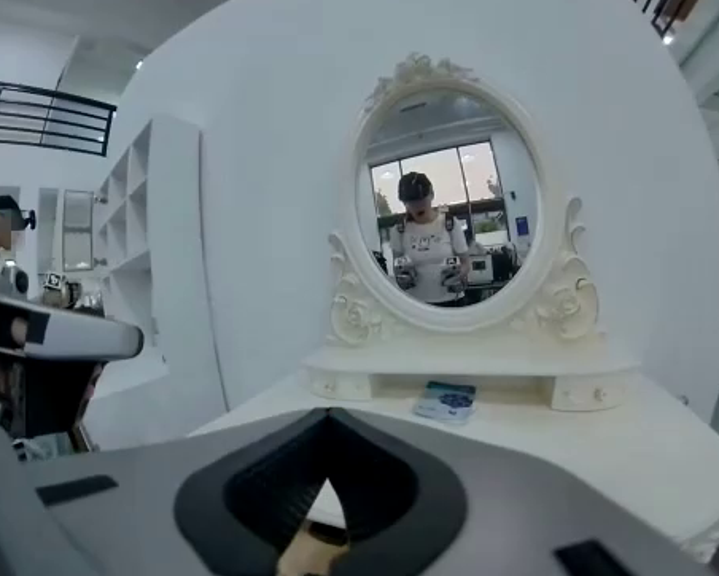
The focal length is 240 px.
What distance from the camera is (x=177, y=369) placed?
30.90 inches

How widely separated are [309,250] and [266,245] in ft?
0.614

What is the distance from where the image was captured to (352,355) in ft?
1.968

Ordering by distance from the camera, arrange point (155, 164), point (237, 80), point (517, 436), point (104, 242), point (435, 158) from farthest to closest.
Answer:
point (104, 242)
point (237, 80)
point (155, 164)
point (435, 158)
point (517, 436)

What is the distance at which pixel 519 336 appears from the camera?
497mm

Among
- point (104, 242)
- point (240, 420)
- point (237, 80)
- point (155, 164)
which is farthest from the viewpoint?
point (104, 242)

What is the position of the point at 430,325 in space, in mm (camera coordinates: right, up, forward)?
(169, -88, 567)

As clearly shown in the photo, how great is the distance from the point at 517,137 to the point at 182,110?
163.1cm

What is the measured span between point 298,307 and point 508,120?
78.7 cm

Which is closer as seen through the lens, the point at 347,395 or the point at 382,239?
the point at 347,395

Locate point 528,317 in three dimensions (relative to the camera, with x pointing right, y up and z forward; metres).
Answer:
(0.378, -0.064, 0.489)

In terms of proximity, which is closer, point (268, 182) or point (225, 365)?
point (268, 182)

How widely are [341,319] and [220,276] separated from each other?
612 millimetres

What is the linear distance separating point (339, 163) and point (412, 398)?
629 millimetres

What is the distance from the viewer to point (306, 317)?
758 millimetres

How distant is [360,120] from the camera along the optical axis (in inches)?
22.74

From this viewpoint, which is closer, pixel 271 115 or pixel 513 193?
pixel 513 193

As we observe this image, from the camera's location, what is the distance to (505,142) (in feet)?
1.636

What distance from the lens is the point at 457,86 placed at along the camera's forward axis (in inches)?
19.34

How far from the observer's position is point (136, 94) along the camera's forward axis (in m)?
1.305

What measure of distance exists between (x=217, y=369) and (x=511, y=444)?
1.114 m

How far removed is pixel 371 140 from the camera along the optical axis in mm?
602

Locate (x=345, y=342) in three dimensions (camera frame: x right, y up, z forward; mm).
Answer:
(-36, -152, 655)
